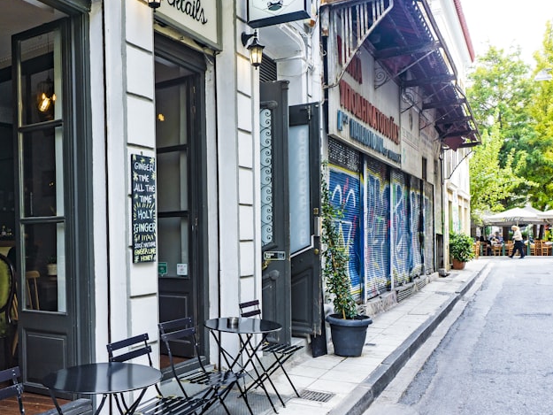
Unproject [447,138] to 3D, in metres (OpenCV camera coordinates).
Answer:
(6.11, -2.47, 21.22)

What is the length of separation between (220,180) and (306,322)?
249cm

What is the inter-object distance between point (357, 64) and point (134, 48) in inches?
274

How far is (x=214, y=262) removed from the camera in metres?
6.06

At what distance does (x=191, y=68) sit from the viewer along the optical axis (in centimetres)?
588

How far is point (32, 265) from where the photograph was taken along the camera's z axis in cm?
451

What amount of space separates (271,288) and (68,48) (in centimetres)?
390

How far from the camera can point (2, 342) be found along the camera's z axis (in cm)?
529

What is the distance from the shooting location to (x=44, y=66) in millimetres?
4606

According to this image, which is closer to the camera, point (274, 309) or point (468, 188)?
point (274, 309)

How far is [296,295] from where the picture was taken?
7.56 meters

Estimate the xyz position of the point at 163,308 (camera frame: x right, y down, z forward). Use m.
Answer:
(-1.31, 1.16, 6.31)

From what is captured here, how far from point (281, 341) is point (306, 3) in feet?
12.7

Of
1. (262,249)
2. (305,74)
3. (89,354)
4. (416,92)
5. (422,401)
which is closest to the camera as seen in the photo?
(89,354)

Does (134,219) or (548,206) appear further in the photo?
(548,206)

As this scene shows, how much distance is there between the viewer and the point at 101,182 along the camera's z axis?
4.25 meters

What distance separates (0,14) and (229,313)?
3921mm

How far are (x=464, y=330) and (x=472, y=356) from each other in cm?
226

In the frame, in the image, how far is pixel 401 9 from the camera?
980cm

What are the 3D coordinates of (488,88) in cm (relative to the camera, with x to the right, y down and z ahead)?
(1354, -765, 3824)

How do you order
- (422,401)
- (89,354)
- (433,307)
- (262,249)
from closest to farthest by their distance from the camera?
(89,354)
(422,401)
(262,249)
(433,307)

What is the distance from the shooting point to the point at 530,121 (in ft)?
121
